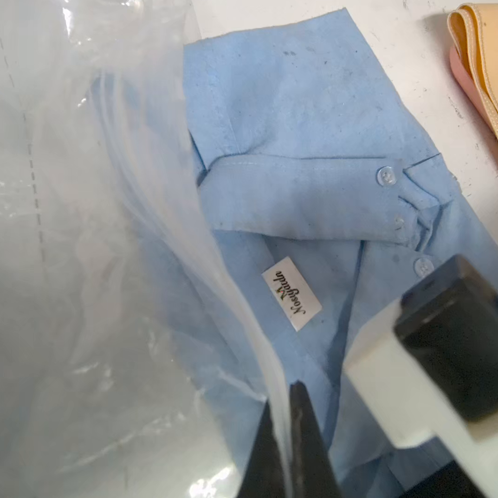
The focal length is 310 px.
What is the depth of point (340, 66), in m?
0.20
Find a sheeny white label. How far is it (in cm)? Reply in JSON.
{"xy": [294, 295], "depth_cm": 16.2}
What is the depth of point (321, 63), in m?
0.20
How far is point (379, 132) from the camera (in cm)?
19.1
